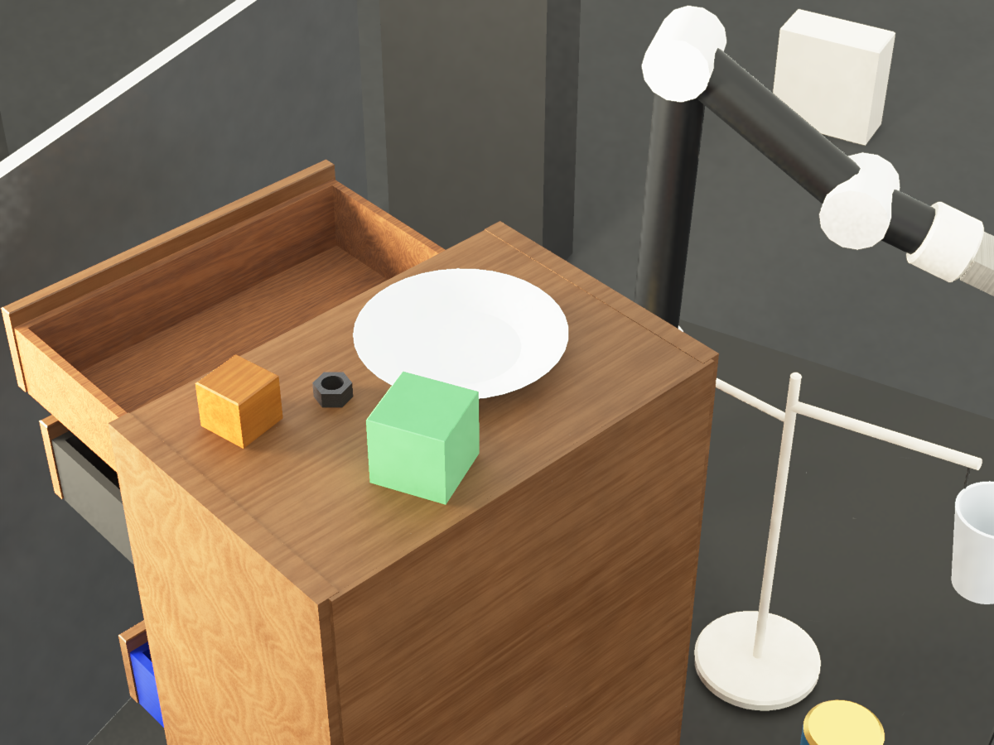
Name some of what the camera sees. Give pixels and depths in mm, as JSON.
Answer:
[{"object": "plate", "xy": [462, 330], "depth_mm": 1362}, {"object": "cube", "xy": [423, 437], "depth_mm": 1181}]

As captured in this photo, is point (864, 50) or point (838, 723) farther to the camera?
point (864, 50)

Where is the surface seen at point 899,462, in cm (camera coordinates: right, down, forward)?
(47.5, 10.6, 206.0)

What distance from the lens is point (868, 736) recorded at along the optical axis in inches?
63.03

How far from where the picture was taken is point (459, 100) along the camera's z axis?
343.0cm

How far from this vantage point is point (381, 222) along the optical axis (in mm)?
1561

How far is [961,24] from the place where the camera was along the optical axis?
450.5cm

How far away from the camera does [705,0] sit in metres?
4.611

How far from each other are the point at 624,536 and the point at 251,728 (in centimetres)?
32.4

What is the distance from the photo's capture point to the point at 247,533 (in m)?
1.190

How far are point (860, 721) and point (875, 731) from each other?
0.68 inches

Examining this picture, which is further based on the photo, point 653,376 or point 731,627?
point 731,627

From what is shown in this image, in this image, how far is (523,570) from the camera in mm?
1289

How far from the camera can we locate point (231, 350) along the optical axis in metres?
1.514

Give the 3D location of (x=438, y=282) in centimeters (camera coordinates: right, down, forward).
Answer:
(-4.7, -7.2, 139.2)

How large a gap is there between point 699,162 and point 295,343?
8.984 ft

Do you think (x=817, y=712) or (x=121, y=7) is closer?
(x=817, y=712)

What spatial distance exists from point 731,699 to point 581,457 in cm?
59.0
